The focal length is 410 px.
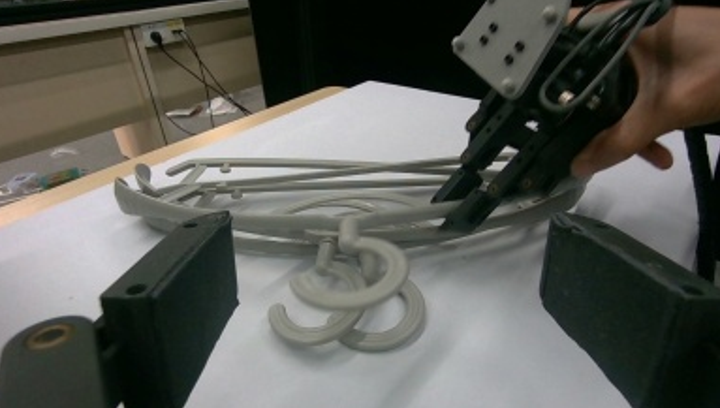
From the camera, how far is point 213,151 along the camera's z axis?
1.648ft

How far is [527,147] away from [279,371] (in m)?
0.197

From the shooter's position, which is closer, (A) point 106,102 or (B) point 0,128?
(B) point 0,128

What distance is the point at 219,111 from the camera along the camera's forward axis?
206.4cm

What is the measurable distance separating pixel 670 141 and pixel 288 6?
1224 mm

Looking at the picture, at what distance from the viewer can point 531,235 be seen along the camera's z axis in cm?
33.6

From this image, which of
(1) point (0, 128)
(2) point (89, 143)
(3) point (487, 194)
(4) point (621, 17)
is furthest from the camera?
(2) point (89, 143)

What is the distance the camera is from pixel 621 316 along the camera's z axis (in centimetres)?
7.6

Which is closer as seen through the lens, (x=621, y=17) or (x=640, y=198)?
(x=621, y=17)

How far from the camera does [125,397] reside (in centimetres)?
6.9

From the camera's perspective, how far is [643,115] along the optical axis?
219 mm

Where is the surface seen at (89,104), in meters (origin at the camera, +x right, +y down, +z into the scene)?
(-0.982, -0.361, 1.458)

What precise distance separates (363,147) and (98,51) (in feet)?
4.474

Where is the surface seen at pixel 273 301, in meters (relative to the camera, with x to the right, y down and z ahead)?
(-0.061, 0.068, 0.284)

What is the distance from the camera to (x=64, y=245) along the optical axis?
352mm

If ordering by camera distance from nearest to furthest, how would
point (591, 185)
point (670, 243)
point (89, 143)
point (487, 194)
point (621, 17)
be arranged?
point (621, 17) → point (487, 194) → point (670, 243) → point (591, 185) → point (89, 143)

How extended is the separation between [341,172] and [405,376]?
213 mm

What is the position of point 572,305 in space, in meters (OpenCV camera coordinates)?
(0.046, 0.022, 0.089)

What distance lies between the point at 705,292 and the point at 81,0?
5.514 ft

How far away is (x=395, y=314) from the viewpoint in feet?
0.885

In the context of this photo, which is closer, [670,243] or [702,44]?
[702,44]

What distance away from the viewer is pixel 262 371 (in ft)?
0.775

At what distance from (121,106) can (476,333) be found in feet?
5.465
